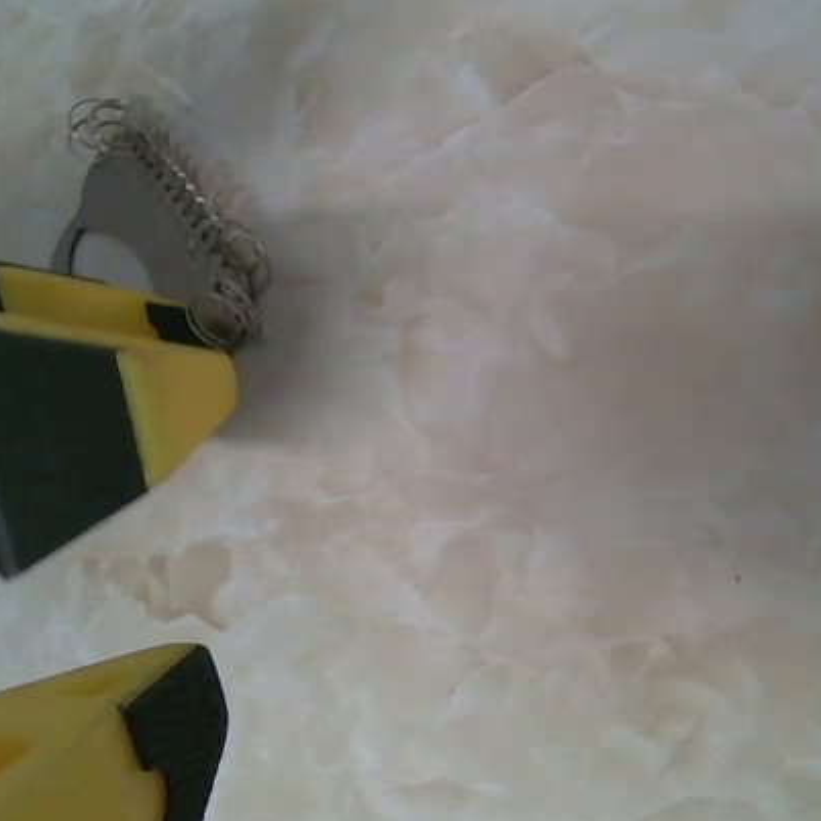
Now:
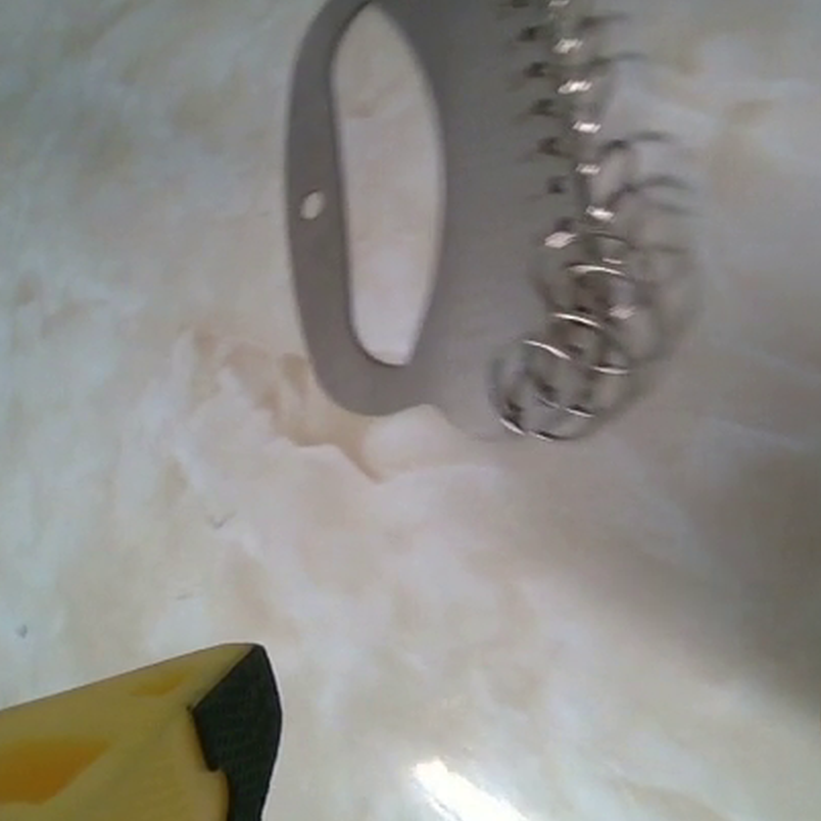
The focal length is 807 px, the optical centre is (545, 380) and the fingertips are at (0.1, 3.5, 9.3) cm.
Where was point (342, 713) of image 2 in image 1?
[217, 814]
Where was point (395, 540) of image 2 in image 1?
[241, 668]
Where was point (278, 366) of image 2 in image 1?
[146, 567]
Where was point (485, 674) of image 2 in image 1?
[310, 746]
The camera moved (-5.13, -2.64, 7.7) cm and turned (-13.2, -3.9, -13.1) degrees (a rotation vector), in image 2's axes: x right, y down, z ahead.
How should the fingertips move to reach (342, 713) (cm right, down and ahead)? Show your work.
Match in image 1: (217, 814)
Lens distortion: small
Corrected for the turn = (217, 814) rotated by (13.2, 3.9, 13.1) degrees = (242, 523)
Disparity in y = 523 − 713 = -190 px
Pixels from centre = 523 − 380 = 143 px
Depth = (focal length × move down − pixels from centre × move ahead) / disparity = (807 × (-2.64) − 143 × 7.7) / (-190) = (-2130.48 − 1101.1) / (-190) = -3231.58 / (-190) = 17.0 cm
Right of the camera = (x − centre x) × depth / focal length = (342 − 545) × 17.0 / 807 = -4.3 cm
Down from the camera = (y − centre y) × depth / focal length = (713 − 380) × 17.0 / 807 = 7.0 cm
Offset = (right, down, depth) − fingertips = (-4.3, 7.0, 17.0) − (0.1, 3.5, 9.3) = (-4.4, 3.5, 7.7) cm
Between the fingers? no
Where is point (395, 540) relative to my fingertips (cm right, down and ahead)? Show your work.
Match in image 1: (241, 668)
Lens distortion: small
Corrected for the turn = (241, 668) rotated by (13.2, 3.9, 13.1) degrees = (281, 404)
Disparity in y = 404 − 540 = -136 px
Pixels from centre = 404 − 380 = 24 px
Depth = (focal length × move down − pixels from centre × move ahead) / disparity = (807 × (-2.64) − 24 × 7.7) / (-136) = (-2130.48 − 184.8) / (-136) = -2315.28 / (-136) = 17.0 cm
Right of the camera = (x − centre x) × depth / focal length = (395 − 545) × 17.0 / 807 = -3.2 cm
Down from the camera = (y − centre y) × depth / focal length = (540 − 380) × 17.0 / 807 = 3.4 cm
Offset = (right, down, depth) − fingertips = (-3.2, 3.4, 17.0) − (0.1, 3.5, 9.3) = (-3.3, -0.1, 7.7) cm
Between the fingers? no
